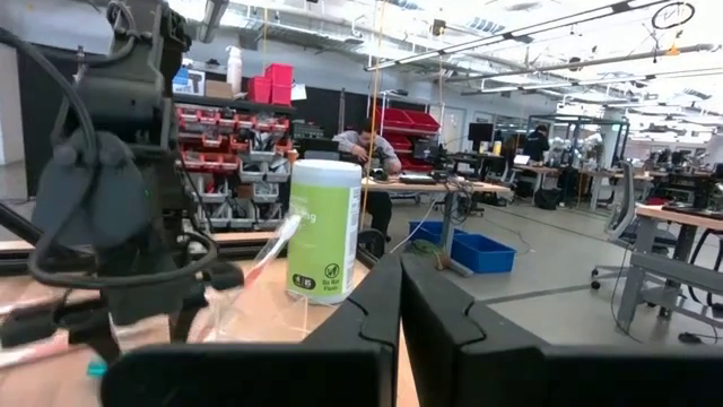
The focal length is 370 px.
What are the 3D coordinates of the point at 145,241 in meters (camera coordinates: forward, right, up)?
(0.301, -0.181, -0.030)

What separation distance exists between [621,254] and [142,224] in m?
4.89

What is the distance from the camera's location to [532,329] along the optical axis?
7.367 ft

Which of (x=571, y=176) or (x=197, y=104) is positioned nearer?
(x=197, y=104)

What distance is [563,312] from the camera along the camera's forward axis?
2504 mm

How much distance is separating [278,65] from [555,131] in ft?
16.77

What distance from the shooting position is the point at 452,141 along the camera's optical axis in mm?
5790

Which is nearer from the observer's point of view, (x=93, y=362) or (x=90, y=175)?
(x=90, y=175)

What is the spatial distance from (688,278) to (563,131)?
4382 millimetres

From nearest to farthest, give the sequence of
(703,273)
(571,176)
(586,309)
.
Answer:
(703,273), (586,309), (571,176)

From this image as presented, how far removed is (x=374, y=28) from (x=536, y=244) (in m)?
3.55

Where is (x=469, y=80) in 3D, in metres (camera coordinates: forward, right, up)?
(5.798, 1.686, 1.975)

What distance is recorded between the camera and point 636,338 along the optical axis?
2.24 m

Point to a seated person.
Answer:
[364, 147]

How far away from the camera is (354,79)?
216.95 inches

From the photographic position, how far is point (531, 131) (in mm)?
5837

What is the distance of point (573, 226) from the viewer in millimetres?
5185

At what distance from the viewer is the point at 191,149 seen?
88.34 inches
